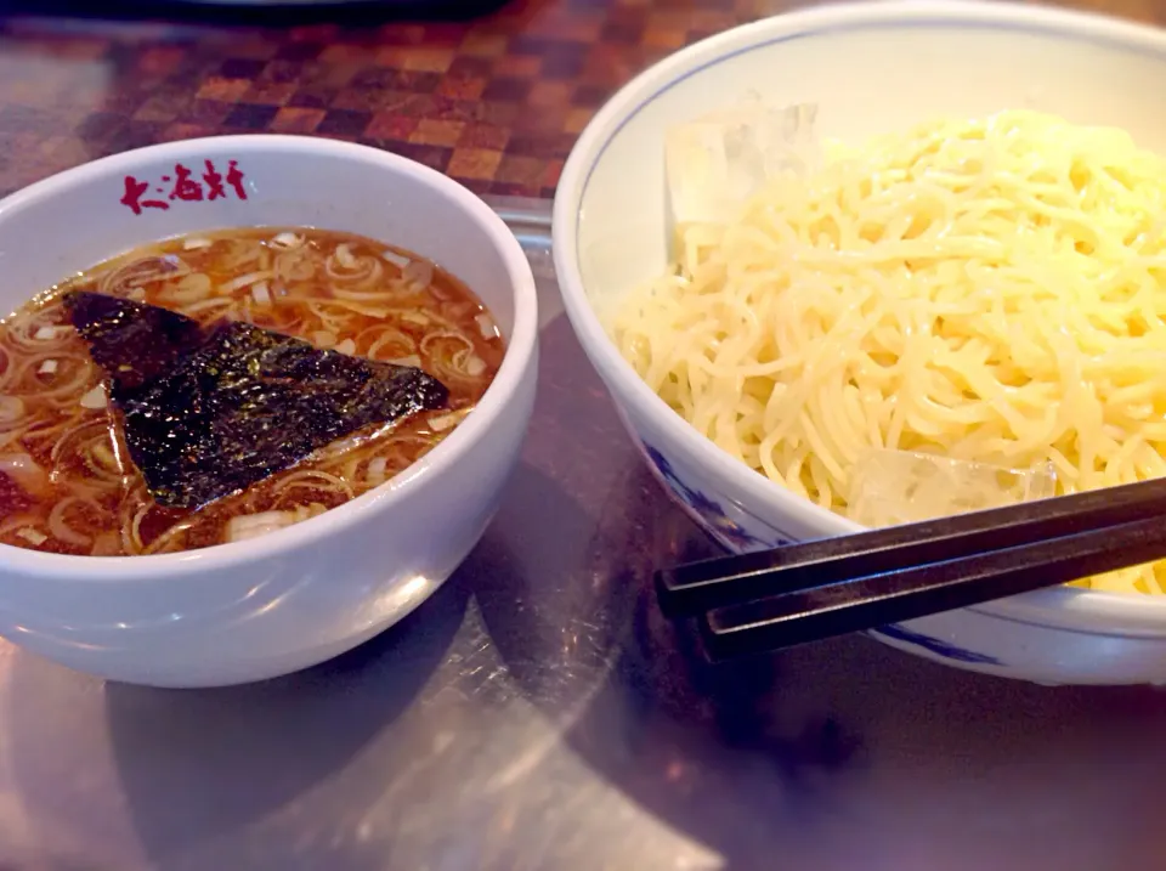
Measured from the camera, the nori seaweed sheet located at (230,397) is 31.3cm away.
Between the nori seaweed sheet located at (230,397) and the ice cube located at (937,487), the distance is 16.2cm.
